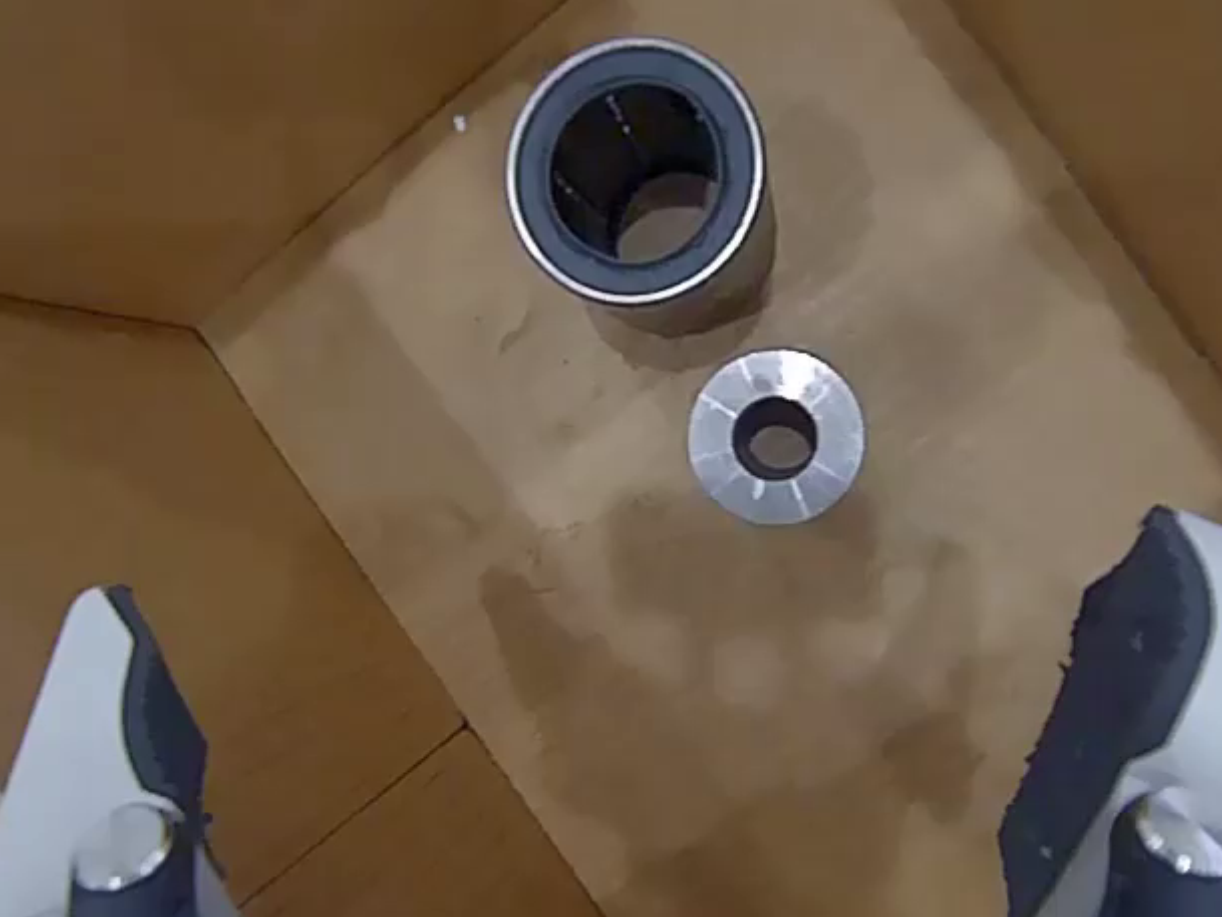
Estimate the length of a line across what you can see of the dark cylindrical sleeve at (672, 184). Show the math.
Physical size ≈ 5.2 cm
Edges: (506, 184), (769, 184)
Size in pixels = 769 − 506 = 263 px
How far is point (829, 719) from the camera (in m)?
0.260
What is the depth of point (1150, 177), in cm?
20.0
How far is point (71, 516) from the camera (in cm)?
19.0
